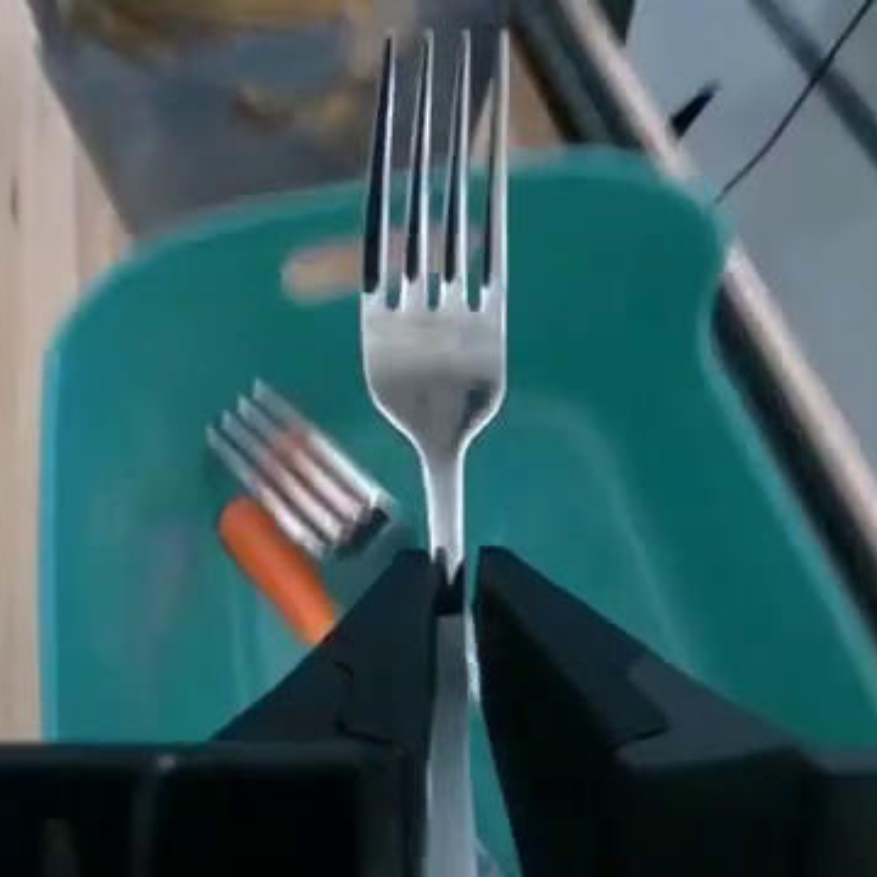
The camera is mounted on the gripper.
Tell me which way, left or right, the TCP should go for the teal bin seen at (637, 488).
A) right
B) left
A) right
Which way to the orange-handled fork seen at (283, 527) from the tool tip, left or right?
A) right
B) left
B) left
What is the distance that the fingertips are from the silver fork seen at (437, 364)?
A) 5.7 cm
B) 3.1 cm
B) 3.1 cm
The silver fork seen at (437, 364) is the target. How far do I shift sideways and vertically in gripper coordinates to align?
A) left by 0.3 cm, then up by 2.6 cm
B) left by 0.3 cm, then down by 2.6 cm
A) left by 0.3 cm, then up by 2.6 cm
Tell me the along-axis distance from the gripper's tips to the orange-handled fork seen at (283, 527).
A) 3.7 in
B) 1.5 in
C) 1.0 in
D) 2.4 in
A) 3.7 in
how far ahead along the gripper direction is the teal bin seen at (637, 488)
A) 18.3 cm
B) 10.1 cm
B) 10.1 cm
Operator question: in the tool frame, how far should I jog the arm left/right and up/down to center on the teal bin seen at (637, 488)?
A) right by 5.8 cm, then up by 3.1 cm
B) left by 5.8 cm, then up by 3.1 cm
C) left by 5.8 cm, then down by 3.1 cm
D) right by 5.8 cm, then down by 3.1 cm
D) right by 5.8 cm, then down by 3.1 cm
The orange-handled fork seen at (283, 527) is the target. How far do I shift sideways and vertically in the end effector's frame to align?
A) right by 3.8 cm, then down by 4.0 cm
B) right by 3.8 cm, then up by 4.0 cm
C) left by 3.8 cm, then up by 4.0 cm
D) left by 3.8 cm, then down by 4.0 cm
D) left by 3.8 cm, then down by 4.0 cm
